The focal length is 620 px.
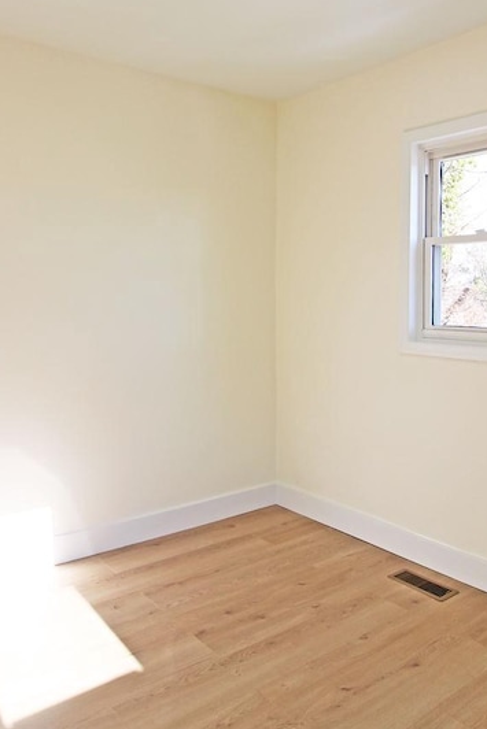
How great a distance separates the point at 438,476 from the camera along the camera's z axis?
3.03 metres

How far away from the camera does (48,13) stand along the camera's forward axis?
2536 mm

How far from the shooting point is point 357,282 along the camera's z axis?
3.38 meters

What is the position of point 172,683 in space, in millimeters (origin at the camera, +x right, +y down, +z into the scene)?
(-247, 1104, 2212)

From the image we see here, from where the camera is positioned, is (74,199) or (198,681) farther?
(74,199)

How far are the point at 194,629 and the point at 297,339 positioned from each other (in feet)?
6.05

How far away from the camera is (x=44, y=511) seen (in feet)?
10.1

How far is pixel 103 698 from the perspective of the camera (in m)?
2.14

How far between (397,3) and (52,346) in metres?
2.17

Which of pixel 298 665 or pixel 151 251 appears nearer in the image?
pixel 298 665

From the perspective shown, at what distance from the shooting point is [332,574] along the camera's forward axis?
302 cm

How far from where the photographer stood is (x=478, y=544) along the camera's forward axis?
2881 mm

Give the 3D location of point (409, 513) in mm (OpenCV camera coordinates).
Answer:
(851, 755, 3196)

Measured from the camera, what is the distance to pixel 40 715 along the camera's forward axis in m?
2.05

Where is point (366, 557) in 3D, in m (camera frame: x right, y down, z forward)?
(0.64, 0.99, 3.23)

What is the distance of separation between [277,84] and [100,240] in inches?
53.6

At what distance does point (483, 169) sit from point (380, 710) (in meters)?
2.32

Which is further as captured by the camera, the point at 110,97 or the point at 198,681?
the point at 110,97

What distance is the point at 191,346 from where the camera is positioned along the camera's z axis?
3.56 metres

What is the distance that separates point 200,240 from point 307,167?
0.78m

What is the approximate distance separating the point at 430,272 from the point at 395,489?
1148 millimetres
